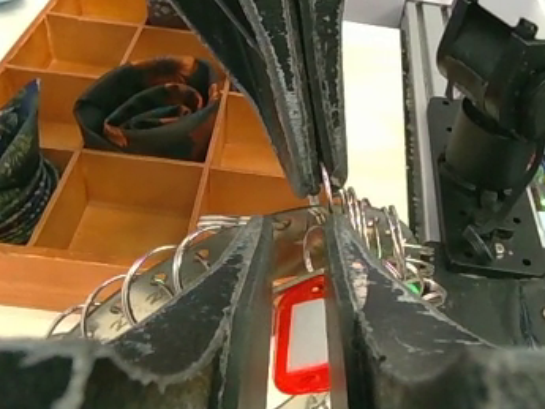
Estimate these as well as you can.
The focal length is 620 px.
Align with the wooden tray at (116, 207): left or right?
left

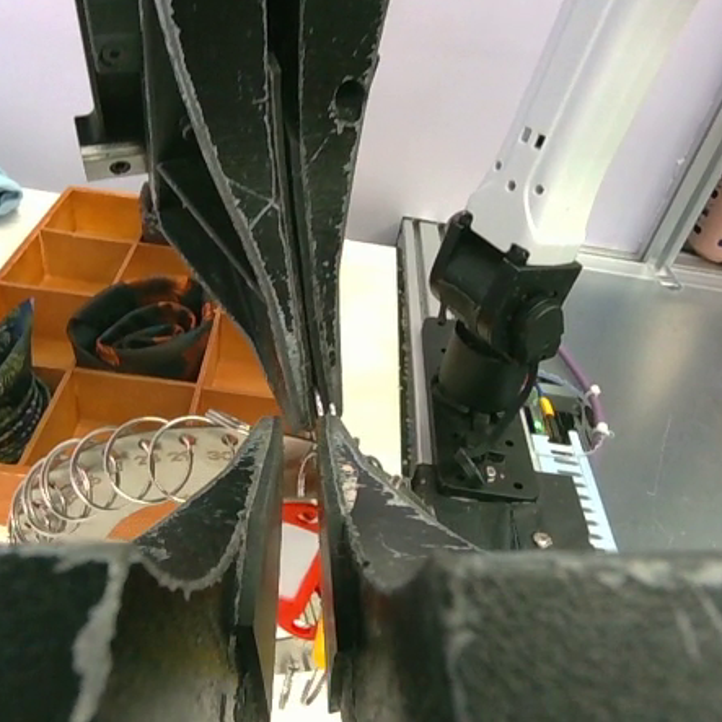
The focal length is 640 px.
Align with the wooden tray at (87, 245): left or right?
left

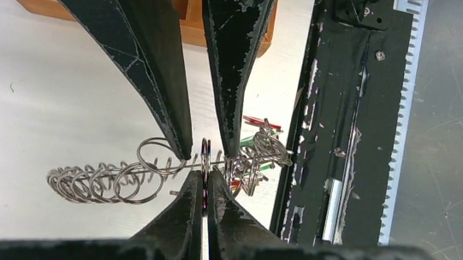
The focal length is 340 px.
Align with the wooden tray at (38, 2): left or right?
left

